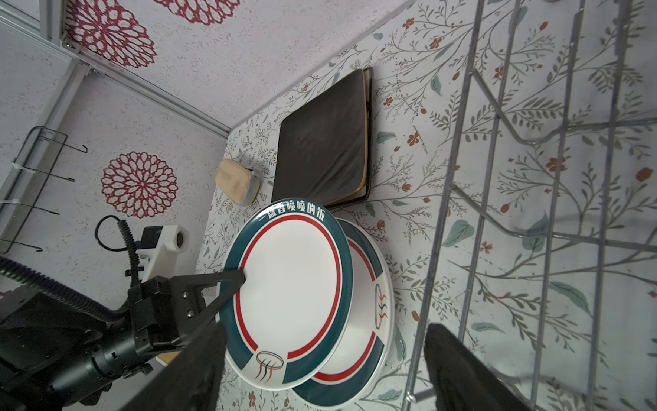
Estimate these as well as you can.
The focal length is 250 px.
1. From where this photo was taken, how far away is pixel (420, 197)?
Depth: 0.290 m.
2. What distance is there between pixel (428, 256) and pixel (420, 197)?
0.064 m
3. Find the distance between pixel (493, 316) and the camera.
I'd say 0.216 m.
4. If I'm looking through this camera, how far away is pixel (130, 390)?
Pixel (130, 390) sits about 0.606 m away.
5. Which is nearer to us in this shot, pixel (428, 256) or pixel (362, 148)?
Pixel (428, 256) is nearer.
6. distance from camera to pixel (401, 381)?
0.252 m or so.
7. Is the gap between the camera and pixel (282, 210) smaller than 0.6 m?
Yes.
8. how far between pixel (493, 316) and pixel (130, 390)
I'd say 0.798 m.
